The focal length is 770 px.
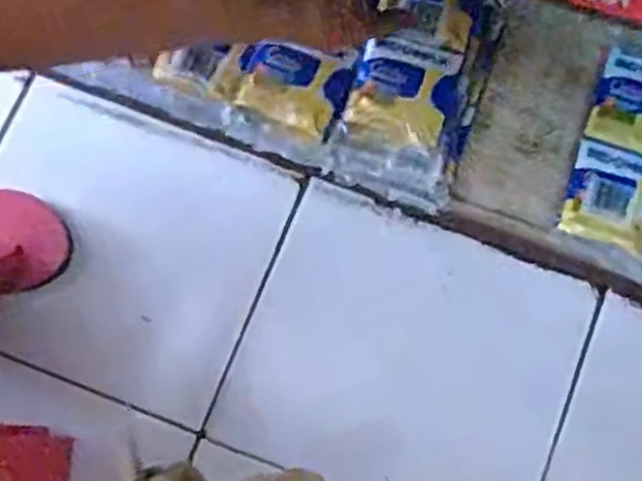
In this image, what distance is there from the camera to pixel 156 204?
0.766m

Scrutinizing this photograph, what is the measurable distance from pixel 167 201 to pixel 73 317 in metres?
0.139

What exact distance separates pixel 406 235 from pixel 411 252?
0.017 m

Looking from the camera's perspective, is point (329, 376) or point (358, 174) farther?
point (329, 376)

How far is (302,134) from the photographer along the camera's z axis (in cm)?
62.4

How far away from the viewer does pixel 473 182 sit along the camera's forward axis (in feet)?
2.189

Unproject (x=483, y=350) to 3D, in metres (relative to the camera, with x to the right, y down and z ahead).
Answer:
(0.152, 0.103, 0.709)

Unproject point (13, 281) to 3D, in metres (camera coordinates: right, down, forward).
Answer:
(-0.287, 0.039, 0.748)

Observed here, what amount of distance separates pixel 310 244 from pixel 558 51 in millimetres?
292

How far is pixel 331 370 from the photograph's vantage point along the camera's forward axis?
72.8 centimetres

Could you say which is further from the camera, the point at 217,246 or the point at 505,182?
the point at 217,246

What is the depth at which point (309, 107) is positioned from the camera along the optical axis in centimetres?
62.8

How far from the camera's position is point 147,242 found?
0.762 m

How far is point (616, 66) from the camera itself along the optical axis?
64.1 centimetres

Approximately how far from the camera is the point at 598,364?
2.256 feet

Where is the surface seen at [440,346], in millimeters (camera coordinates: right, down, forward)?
(113, 100, 721)

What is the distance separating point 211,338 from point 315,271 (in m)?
0.116

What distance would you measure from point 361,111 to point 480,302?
227 mm

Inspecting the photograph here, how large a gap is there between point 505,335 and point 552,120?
204 mm

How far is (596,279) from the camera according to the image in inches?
27.81
